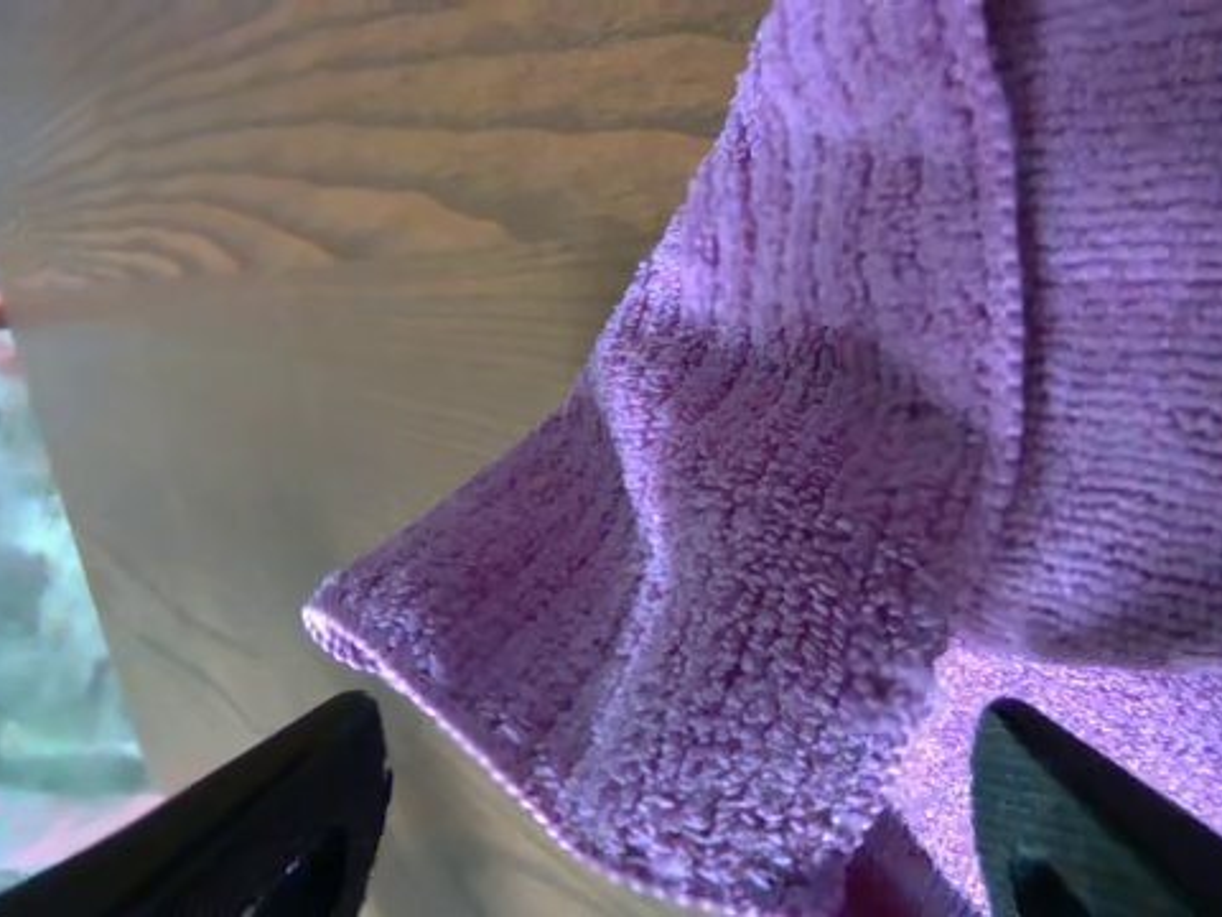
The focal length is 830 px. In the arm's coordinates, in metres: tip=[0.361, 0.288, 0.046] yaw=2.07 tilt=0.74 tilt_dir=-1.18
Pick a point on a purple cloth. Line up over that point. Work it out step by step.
Purple cloth: pixel (772, 518)
Going straight down, the gripper lands at: (670, 758)
Error right in the image ≈ 0.000 m
Error up in the image ≈ 0.024 m
Image right, in the arm's axes = (cos(yaw), sin(yaw)) = (cos(2.07), sin(2.07)) = (-0.479, 0.878)
Image up, in the arm's axes = (-sin(yaw), cos(yaw)) = (-0.878, -0.479)
Move = error right × image right + error up × image up = 0.000 × (-0.479, 0.878) + 0.024 × (-0.878, -0.479) = (-0.021, -0.011) m
Target = tip + move = (0.361, 0.288) + (-0.021, -0.011) = (0.340, 0.277) m
Distance to move = √((-0.021)² + (-0.011)²) = 0.024 m
Lined up before the move (within 0.02 m)? 0.024 ≥ 0.02, so no
